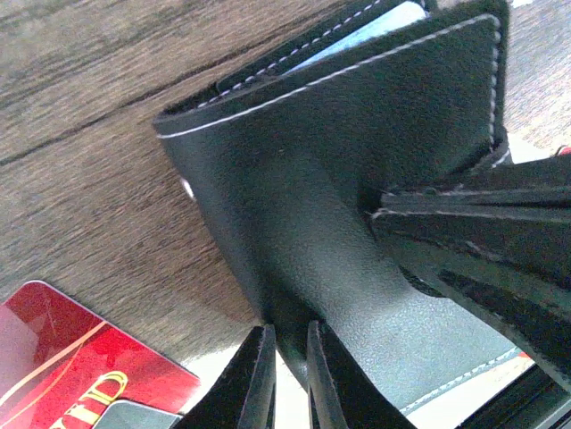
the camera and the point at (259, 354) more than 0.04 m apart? yes
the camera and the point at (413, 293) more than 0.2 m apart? no
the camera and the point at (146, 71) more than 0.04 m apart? yes
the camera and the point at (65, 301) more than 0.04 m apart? yes
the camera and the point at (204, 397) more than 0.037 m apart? yes
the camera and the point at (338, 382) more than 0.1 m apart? no
